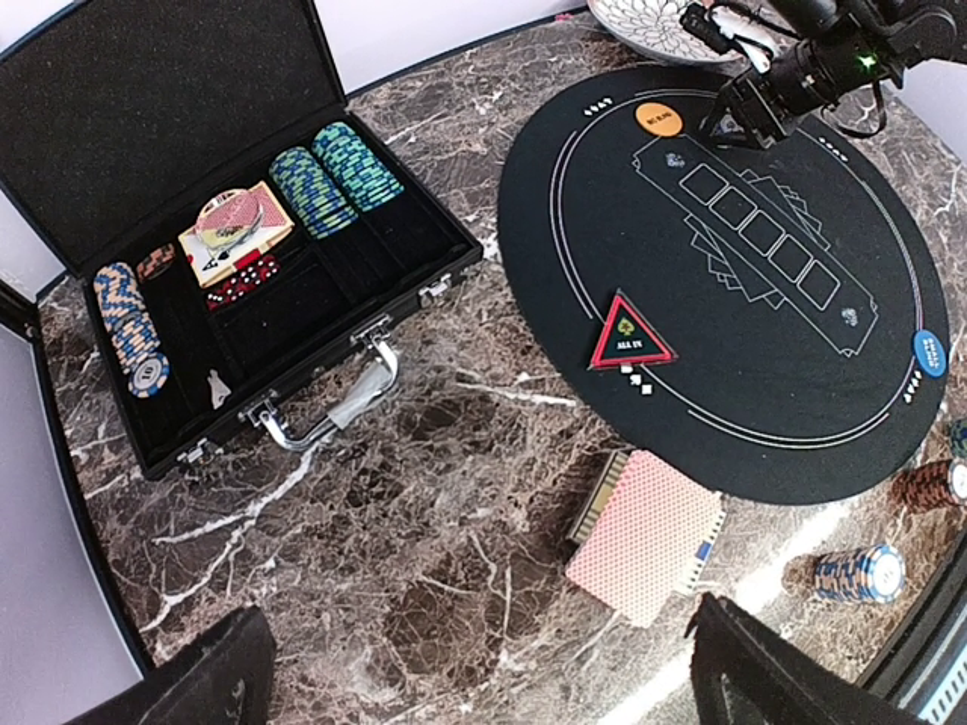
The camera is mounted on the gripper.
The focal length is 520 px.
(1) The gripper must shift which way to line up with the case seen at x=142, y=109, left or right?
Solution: Left.
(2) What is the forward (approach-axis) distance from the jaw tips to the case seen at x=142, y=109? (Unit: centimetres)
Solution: 31.2 cm.
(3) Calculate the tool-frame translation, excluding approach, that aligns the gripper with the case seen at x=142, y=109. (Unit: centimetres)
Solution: 26.6 cm to the left, 14.2 cm up.
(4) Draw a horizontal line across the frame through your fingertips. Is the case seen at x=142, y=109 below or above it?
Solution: Above.
